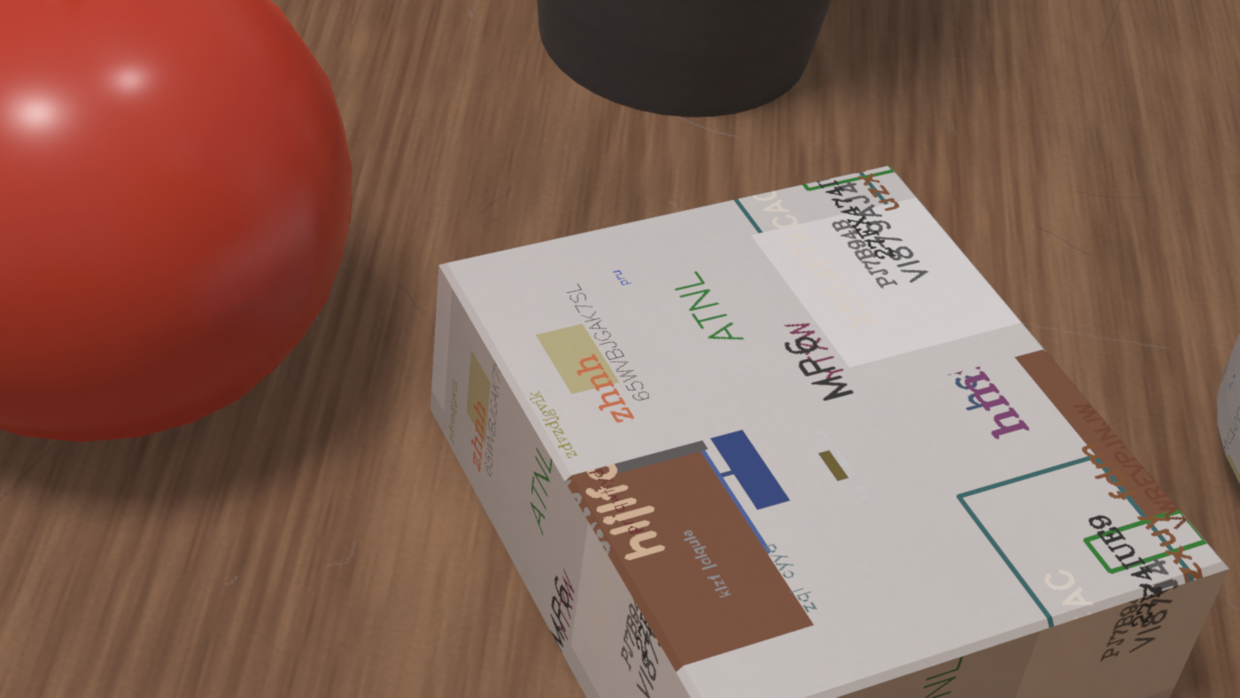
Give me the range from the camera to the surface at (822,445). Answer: Maybe 0.260 meters.
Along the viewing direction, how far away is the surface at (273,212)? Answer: Roughly 0.257 meters from the viewpoint.
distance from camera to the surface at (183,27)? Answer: 0.255 meters, roughly.
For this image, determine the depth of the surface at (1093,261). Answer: 0.338 meters.
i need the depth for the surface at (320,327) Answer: About 0.308 meters.
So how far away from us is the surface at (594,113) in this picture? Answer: Looks like 0.353 meters.
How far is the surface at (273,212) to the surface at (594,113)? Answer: Close to 0.106 meters.
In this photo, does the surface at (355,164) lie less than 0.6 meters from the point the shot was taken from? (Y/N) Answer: Y
